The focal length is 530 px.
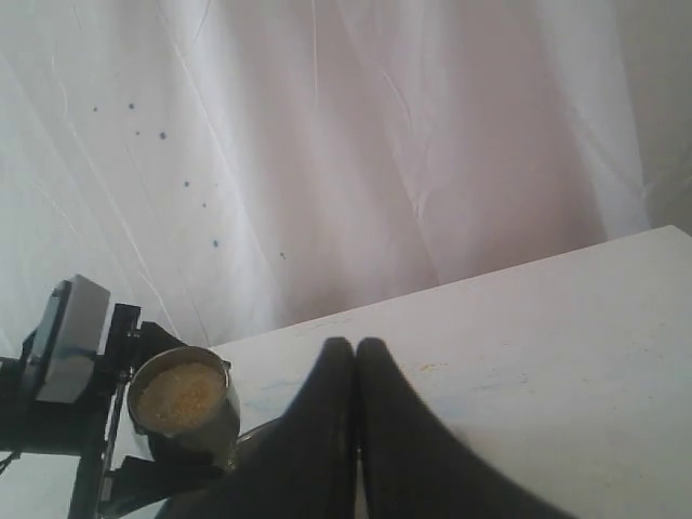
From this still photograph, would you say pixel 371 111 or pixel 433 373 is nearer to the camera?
pixel 433 373

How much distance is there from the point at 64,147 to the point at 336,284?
0.49 meters

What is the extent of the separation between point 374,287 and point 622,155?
0.40m

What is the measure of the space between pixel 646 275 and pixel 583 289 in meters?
0.07

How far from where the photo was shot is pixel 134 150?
2.788ft

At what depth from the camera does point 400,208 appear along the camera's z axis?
0.80 m

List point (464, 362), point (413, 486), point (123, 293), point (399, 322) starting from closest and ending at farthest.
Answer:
1. point (413, 486)
2. point (464, 362)
3. point (399, 322)
4. point (123, 293)

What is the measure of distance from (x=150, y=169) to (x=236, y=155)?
0.15 metres

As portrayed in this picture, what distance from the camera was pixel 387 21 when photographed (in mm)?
721

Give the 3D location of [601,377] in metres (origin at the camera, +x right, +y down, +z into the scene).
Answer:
(0.217, 0.119, 0.454)

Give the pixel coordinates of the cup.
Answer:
(185, 399)

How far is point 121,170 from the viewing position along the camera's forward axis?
86.4 centimetres

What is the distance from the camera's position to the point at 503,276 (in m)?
0.71

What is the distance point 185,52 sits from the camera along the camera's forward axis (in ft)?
2.58

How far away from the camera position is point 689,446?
360 millimetres

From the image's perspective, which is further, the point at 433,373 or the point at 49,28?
the point at 49,28

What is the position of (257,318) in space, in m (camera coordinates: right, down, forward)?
(-0.147, 0.138, 0.904)

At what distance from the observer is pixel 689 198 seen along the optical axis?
28.53 inches
